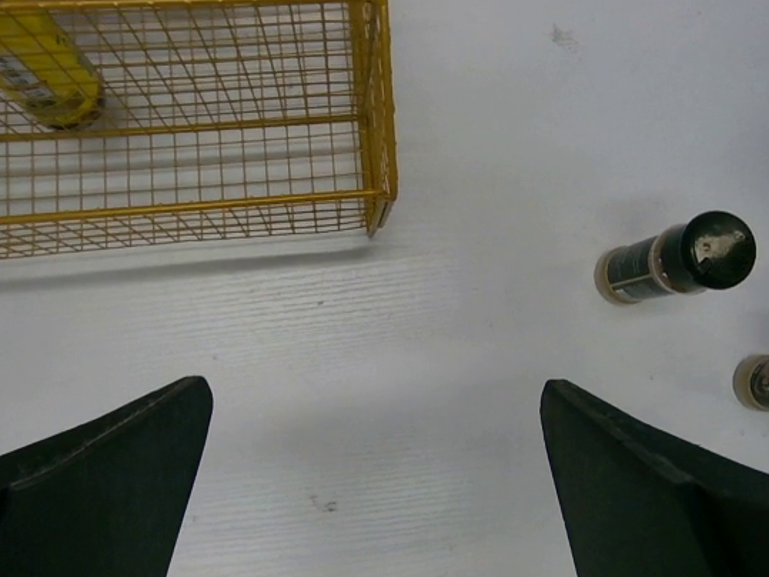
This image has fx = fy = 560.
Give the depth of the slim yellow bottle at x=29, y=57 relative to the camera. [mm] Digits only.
242

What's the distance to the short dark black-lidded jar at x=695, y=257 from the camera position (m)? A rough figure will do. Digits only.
0.28

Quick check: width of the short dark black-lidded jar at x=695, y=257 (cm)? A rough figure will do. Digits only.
4

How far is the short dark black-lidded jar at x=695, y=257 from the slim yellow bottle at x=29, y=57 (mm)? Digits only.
325

